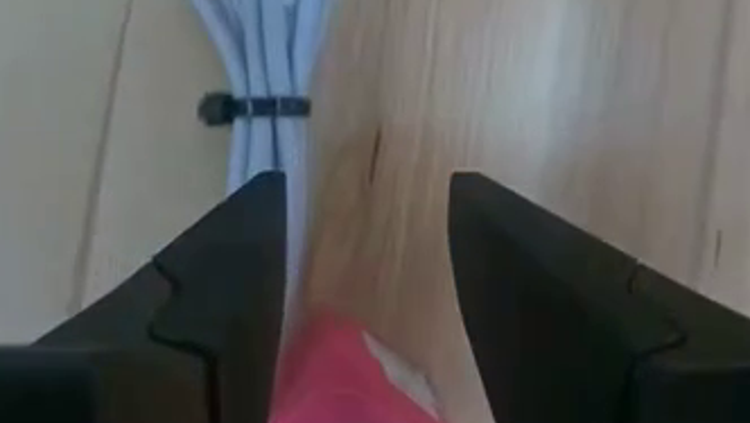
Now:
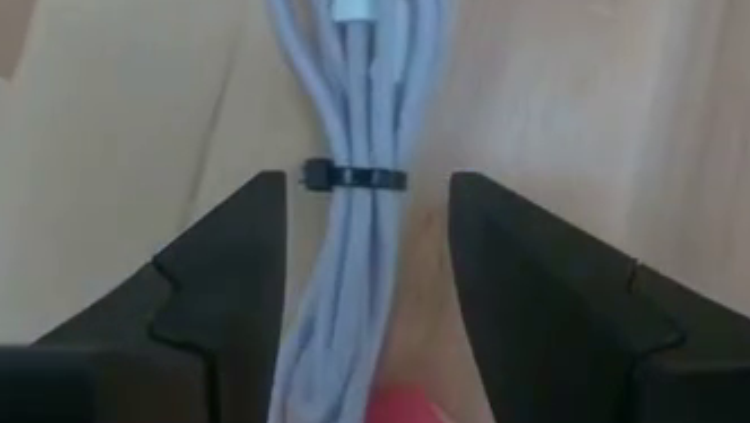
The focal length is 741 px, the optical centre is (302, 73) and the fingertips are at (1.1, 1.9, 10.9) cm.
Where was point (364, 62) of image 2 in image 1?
out of view
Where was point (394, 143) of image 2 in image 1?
[290, 67]
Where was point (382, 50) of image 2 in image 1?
out of view
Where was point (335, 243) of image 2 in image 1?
[240, 174]
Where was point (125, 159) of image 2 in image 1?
[31, 113]
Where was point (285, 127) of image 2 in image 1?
[187, 63]
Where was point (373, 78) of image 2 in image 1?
[263, 3]
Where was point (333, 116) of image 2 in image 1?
[229, 46]
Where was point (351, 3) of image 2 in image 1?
out of view
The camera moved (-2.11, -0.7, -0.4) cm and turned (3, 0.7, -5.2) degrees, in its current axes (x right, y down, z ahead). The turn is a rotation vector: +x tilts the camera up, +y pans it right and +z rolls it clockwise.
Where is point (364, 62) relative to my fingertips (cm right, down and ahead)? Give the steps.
Match in image 1: out of view, so can't triangulate
Depth ≈ 14.2 cm
Right of the camera = (x − centre x) × depth / focal length = (364 − 302) × 14.2 / 741 = 1.2 cm
Down from the camera = (y − centre y) × depth / focal length = (62 − 73) × 14.2 / 741 = -0.2 cm
From the fingertips = (right, down, depth) − fingertips = (1.2, -0.2, 14.2) − (1.1, 1.9, 10.9) = (0.1, -2.1, 3.3) cm
Would closing now pinch that exact spot? no
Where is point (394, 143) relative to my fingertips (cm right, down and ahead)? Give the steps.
Match in image 1: (290, 67)
Lens distortion: small
Corrected for the turn = (290, 67) rotated by (-3, -0.7, 5.2) degrees = (280, 104)
Disparity in x = 280 − 394 = -114 px
Pixels from centre = 280 − 302 = -22 px
Depth = (focal length × move right − pixels from centre × move ahead) / disparity = (741 × (-2.11) − (-22) × (-0.4)) / (-114) = (-1563.51 − 8.8) / (-114) = -1572.31 / (-114) = 13.8 cm
Right of the camera = (x − centre x) × depth / focal length = (394 − 302) × 13.8 / 741 = 1.7 cm
Down from the camera = (y − centre y) × depth / focal length = (143 − 73) × 13.8 / 741 = 1.3 cm
From the fingertips = (right, down, depth) − fingertips = (1.7, 1.3, 13.8) − (1.1, 1.9, 10.9) = (0.6, -0.6, 2.9) cm
Would closing now pinch that exact spot? no
